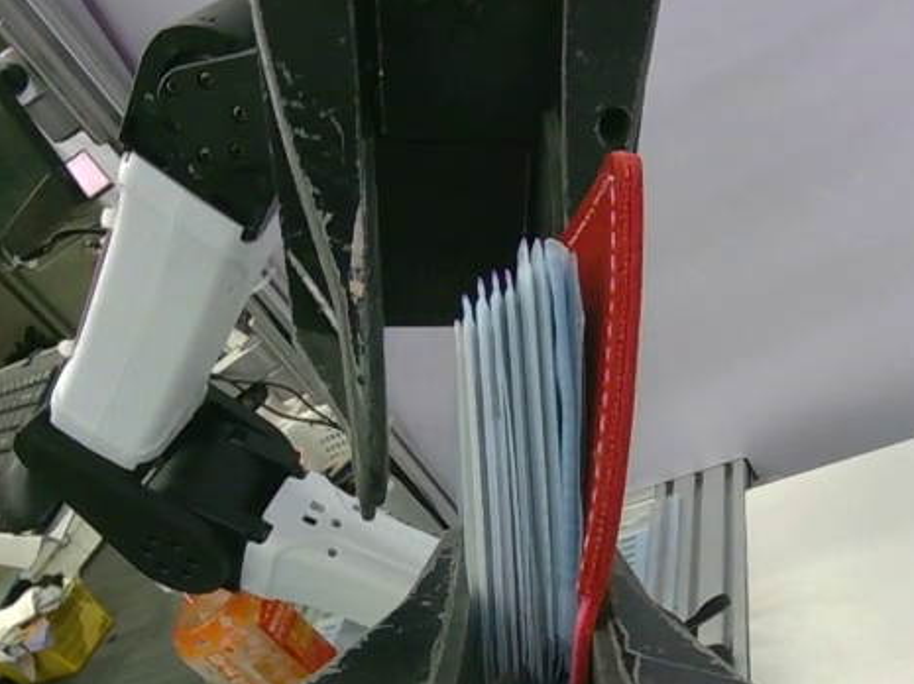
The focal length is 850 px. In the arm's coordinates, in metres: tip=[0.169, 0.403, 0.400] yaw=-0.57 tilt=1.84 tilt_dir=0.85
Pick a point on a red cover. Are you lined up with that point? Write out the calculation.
Red cover: pixel (614, 335)
Where the gripper would land if it went straight down: below the image
Offset right in the image ≈ 0.034 m
Offset up in the image ≈ -0.021 m (as if seen from straight overhead; perspective puts the point's pixel above the landing spot)
Image right, in the arm's axes = (cos(yaw), sin(yaw)) = (cos(-0.57), sin(-0.57)) = (0.842, -0.540)
Image up, in the arm's axes = (-sin(yaw), cos(yaw)) = (0.540, 0.842)
Move = offset right × image right + offset up × image up = 0.034 × (0.842, -0.540) + (-0.021) × (0.540, 0.842) = (0.017, -0.036) m
Target = tip + move = (0.169, 0.403) + (0.017, -0.036) = (0.186, 0.367) m
Length of the move = √(0.017² + (-0.036)²) = 0.040 m
Lined up (within 0.02 m)? 0.040 ≥ 0.02, so no
